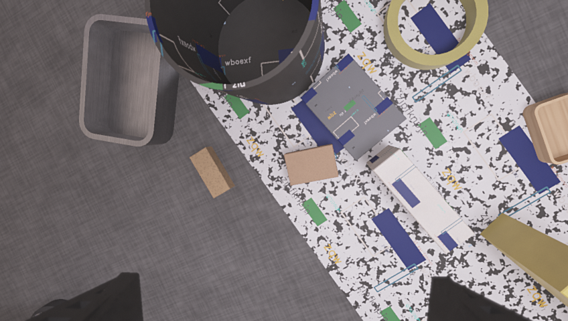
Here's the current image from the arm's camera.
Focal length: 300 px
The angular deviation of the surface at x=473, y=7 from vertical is 2 degrees.
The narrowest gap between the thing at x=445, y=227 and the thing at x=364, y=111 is 1.1 cm.
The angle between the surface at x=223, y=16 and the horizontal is 89 degrees.
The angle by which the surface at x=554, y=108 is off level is 0 degrees.
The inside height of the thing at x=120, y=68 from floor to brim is 3.9 cm.
